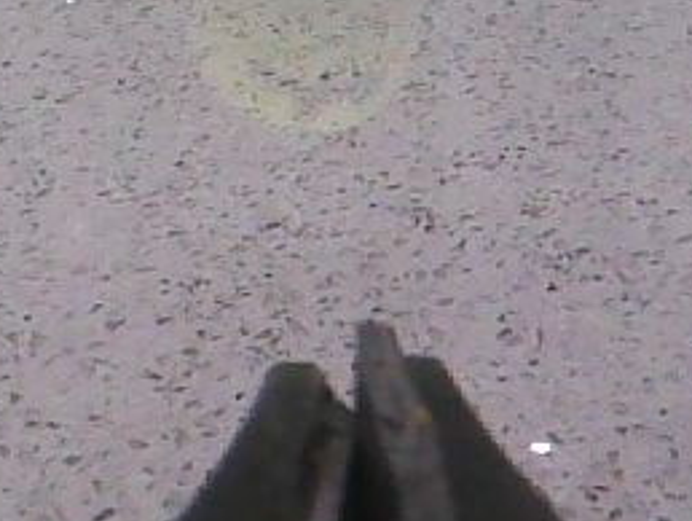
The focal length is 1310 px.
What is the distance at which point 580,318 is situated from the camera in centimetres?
21.5

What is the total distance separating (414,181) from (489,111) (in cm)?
3.0

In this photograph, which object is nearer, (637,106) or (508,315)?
(508,315)

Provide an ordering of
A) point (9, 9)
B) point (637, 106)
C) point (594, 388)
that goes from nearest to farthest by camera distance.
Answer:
point (594, 388) < point (637, 106) < point (9, 9)

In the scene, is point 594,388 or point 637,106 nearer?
point 594,388

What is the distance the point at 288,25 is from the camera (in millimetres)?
315

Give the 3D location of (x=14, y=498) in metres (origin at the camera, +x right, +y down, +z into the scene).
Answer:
(-0.048, 0.034, 0.195)

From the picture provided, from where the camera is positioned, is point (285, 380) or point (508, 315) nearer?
point (285, 380)

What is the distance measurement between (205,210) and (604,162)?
77mm

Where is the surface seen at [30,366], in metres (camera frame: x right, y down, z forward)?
(-0.052, 0.017, 0.219)

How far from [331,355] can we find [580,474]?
4.6cm

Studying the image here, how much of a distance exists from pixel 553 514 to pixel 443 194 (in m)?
0.16

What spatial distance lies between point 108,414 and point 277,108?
95mm

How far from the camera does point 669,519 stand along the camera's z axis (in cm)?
18.0

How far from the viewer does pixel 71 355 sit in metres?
0.22

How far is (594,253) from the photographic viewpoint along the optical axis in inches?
9.00

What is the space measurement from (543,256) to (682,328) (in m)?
0.03

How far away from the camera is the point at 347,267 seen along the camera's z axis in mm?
232

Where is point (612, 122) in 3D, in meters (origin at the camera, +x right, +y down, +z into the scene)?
(0.054, -0.028, 0.264)

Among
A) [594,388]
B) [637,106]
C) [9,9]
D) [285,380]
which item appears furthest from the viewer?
[9,9]

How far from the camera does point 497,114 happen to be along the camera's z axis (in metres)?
0.27

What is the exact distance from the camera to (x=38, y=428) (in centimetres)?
20.6

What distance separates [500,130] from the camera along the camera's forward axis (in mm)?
265
